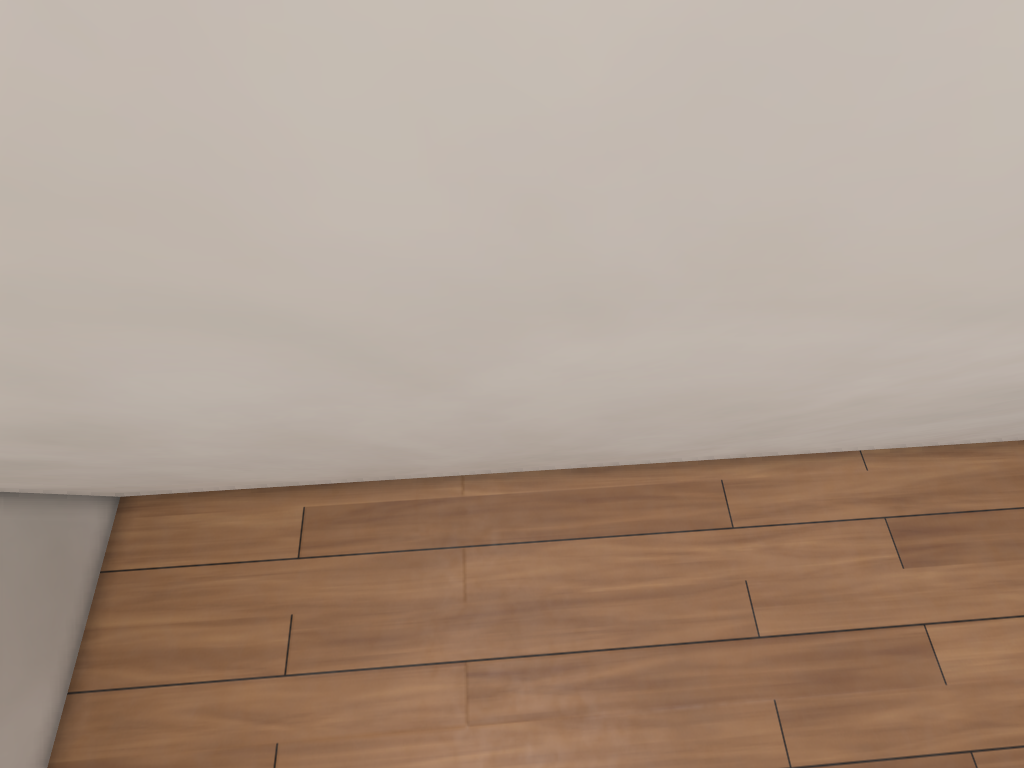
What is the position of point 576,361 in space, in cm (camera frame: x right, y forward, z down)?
(4.3, 24.7, -1.5)

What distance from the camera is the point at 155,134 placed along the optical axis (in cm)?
9.0

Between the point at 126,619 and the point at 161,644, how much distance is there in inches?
3.88

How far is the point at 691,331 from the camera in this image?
21.4 centimetres

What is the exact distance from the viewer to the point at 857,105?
94 millimetres

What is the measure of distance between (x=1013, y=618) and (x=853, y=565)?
0.342 meters

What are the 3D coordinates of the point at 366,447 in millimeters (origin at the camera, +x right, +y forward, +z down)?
(-191, 486, 83)

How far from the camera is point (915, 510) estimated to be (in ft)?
2.918

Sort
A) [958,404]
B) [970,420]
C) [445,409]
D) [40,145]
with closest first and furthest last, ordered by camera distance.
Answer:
[40,145], [445,409], [958,404], [970,420]

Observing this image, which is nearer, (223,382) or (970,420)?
(223,382)

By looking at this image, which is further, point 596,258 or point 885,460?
point 885,460

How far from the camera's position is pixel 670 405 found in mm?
376

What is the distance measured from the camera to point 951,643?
0.800 metres

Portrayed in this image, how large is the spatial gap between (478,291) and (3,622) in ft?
3.665

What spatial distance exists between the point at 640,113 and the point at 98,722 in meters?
1.291

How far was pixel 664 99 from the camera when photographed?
0.295ft

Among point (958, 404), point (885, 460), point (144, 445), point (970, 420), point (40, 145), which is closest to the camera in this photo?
point (40, 145)

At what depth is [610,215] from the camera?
0.125 m

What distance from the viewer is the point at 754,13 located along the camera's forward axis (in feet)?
0.246

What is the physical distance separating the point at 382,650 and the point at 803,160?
3.227ft

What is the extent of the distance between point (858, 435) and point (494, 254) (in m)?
0.843

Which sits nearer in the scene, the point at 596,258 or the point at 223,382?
the point at 596,258

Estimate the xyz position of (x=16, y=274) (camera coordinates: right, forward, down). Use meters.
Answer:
(-0.178, 0.134, -0.039)
